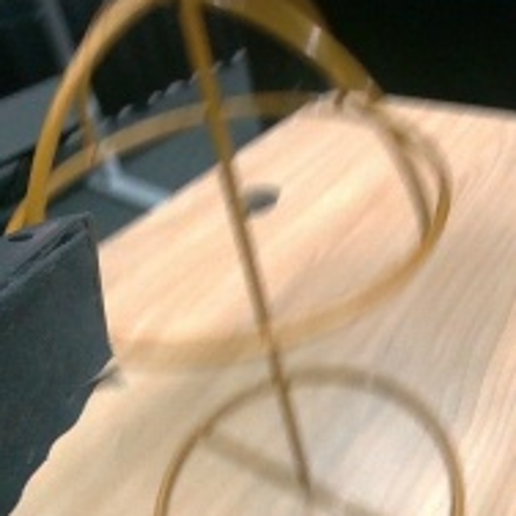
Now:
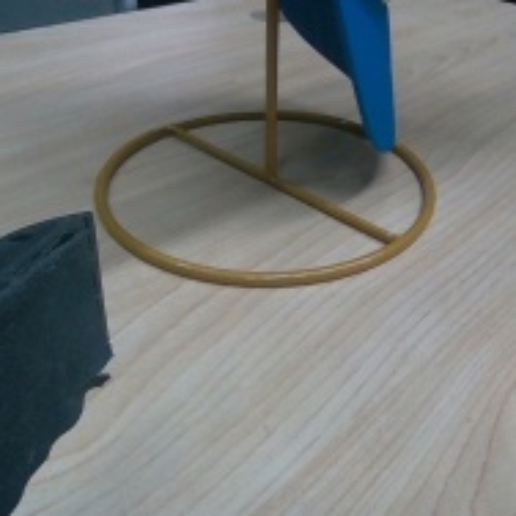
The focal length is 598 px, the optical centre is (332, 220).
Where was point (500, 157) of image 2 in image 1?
[506, 383]
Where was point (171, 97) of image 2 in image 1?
[186, 371]
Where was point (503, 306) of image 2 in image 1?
out of view
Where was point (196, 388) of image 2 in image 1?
out of view
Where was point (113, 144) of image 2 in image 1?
[151, 464]
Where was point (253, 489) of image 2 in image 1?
out of view
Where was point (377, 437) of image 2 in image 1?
out of view
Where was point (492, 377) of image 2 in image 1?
out of view
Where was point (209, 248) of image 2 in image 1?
out of view
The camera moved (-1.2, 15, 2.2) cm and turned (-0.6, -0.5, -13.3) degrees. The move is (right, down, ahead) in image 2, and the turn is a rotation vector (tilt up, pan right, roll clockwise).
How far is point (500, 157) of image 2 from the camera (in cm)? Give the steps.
In image 1: (506, 383)
Lens distortion: small
Corrected for the turn = (506, 383) rotated by (0.6, 0.5, 13.3) degrees = (470, 413)
Disparity in y = 413 - 157 = 256 px
Pixels from centre = 413 - 220 = 193 px
Depth = (focal length × move down - pixels from centre × move ahead) / disparity = (598 × 15 - 193 × 2.2) / 256 = (8970 - 424.6) / 256 = 8545.4 / 256 = 33.4 cm
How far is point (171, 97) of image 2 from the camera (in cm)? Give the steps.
In image 1: (186, 371)
Lens distortion: small
Corrected for the turn = (186, 371) rotated by (0.6, 0.5, 13.3) degrees = (162, 327)
Disparity in y = 327 - 97 = 230 px
Pixels from centre = 327 - 220 = 107 px
Depth = (focal length × move down - pixels from centre × move ahead) / disparity = (598 × 15 - 107 × 2.2) / 230 = (8970 - 235.4) / 230 = 8734.6 / 230 = 38.0 cm
